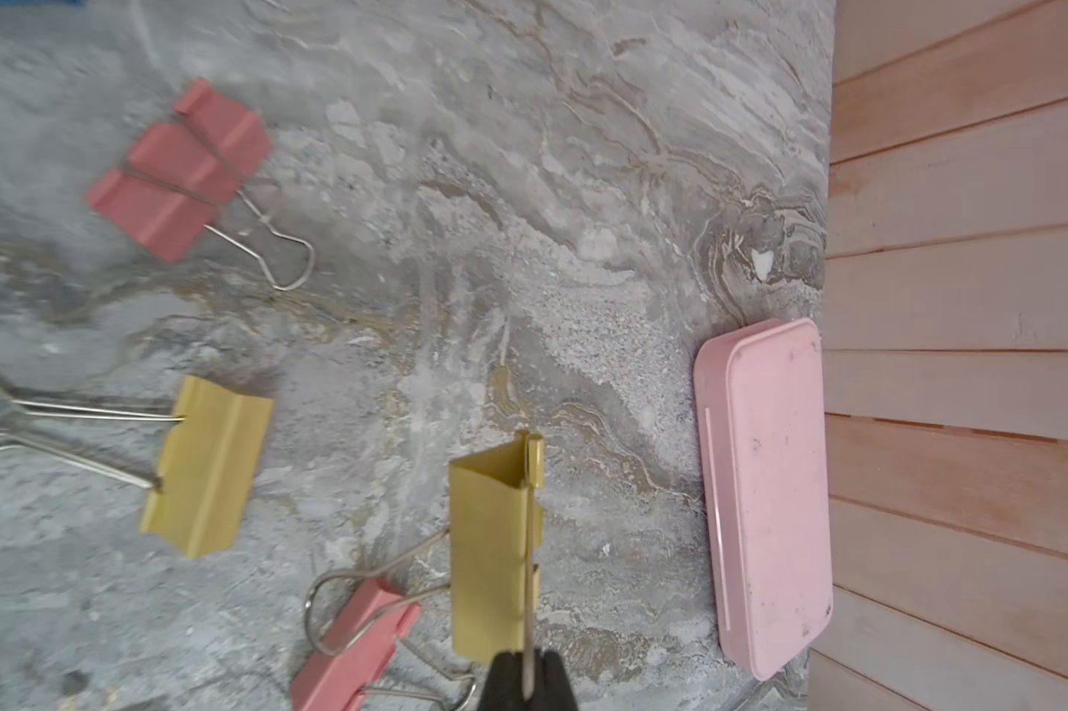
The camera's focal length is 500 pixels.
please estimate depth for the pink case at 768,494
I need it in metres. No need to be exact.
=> 0.29 m
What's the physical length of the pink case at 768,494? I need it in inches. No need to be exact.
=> 8 in
